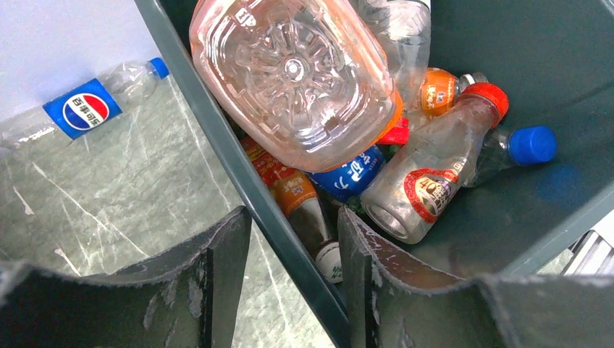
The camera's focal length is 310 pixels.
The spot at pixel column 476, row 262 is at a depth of 16.8 centimetres.
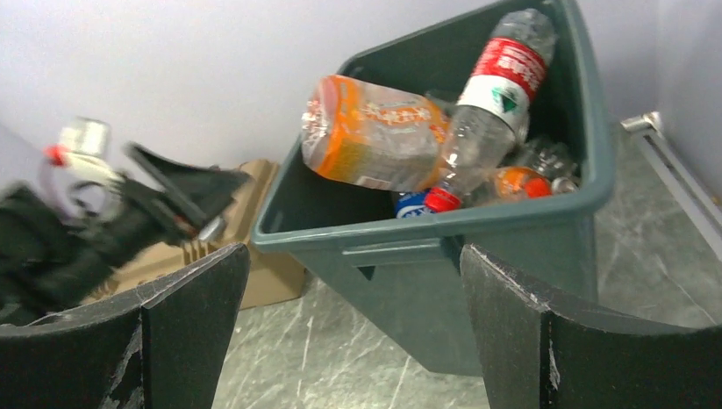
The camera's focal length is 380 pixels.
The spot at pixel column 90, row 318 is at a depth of 7.7 centimetres.
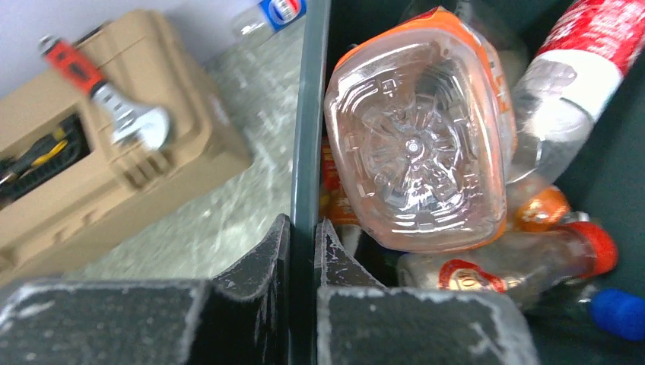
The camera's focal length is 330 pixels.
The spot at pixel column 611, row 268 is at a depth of 23.1 centimetres.
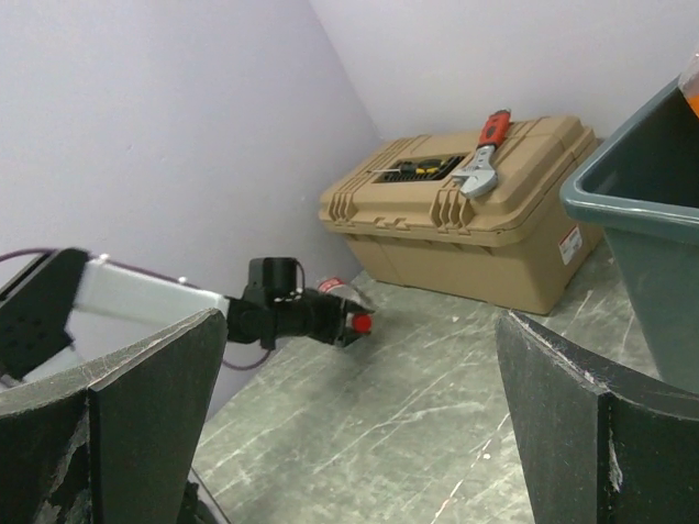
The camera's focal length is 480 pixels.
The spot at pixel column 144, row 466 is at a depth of 10.3 centimetres.
